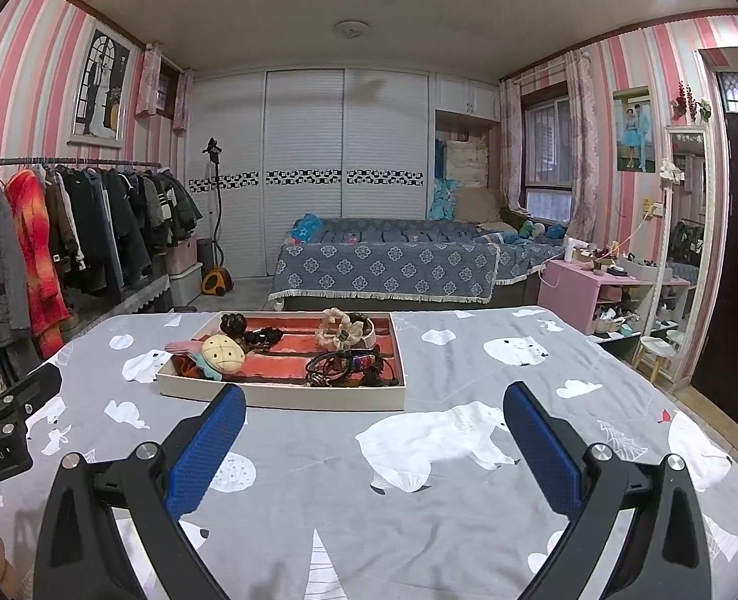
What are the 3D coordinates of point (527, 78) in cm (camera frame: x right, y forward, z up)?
(179.3, 255.4, 250.1)

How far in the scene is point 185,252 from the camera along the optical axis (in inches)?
106.27

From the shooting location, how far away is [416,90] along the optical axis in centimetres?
314.4

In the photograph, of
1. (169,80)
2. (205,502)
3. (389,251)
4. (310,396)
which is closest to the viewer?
(205,502)

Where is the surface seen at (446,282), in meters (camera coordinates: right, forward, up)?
(0.452, 1.799, 0.099)

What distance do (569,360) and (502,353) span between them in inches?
4.61

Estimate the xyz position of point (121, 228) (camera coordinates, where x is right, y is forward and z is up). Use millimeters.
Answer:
(-1498, 1425, 428)

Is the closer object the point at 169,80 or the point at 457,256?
the point at 457,256

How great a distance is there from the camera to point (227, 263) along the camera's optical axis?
11.645 ft

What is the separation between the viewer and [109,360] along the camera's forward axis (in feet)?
1.323

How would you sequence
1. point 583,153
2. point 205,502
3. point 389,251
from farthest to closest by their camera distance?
point 583,153 → point 389,251 → point 205,502

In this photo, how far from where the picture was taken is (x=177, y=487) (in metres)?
0.056

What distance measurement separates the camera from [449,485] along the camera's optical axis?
0.799 feet

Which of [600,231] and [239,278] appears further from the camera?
[239,278]

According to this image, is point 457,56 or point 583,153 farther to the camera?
point 457,56

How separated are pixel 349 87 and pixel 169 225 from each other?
8.303 feet

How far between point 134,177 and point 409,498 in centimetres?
242.7

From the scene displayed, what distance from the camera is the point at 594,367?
1.297 feet

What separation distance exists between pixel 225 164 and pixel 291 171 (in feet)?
2.726

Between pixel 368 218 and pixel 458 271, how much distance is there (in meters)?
1.999

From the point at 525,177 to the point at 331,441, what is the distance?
3816 mm

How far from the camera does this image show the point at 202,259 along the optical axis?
3093 mm

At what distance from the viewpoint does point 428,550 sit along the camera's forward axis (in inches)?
7.04
